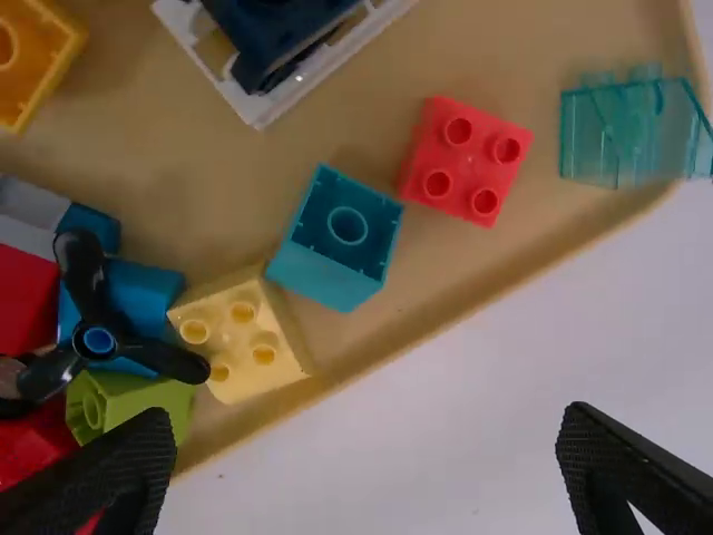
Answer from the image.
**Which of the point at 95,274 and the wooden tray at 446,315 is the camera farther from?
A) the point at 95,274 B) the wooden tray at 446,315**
B

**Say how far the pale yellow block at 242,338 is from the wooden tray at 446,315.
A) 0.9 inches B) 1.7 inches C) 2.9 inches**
C

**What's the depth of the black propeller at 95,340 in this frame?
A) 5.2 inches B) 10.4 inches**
A

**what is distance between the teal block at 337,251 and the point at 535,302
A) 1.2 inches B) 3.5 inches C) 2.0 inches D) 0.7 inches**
B

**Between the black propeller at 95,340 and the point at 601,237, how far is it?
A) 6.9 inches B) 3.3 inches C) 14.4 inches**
A

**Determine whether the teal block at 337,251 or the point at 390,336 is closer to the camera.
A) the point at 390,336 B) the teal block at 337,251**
B

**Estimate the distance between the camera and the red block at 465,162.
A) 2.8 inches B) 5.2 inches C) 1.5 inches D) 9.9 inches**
B

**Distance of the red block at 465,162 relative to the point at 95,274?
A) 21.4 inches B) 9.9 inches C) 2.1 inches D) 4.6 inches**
D

